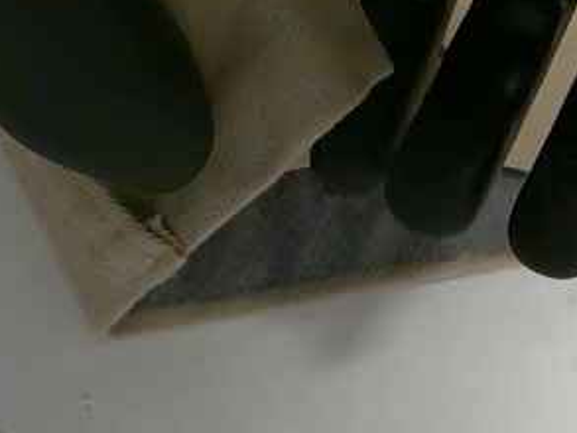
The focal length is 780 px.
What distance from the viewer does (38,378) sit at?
0.147 meters

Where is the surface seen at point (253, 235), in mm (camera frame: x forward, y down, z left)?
(173, 4, 8)

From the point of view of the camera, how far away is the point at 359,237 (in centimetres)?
18.4

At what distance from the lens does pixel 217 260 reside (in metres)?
0.168

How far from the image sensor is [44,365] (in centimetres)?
14.8

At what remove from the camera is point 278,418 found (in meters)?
0.164

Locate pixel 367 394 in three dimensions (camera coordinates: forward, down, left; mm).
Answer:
(173, 40, -18)

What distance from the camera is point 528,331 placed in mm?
197

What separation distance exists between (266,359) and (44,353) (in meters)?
0.045

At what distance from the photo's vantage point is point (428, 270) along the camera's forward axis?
189 mm

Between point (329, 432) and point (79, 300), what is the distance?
0.198 ft

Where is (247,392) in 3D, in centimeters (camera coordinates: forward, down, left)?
(16.2, 3.7, 0.9)

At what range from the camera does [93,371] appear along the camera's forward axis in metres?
0.151

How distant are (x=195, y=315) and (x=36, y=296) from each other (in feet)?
0.104

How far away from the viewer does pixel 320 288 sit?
17.6cm
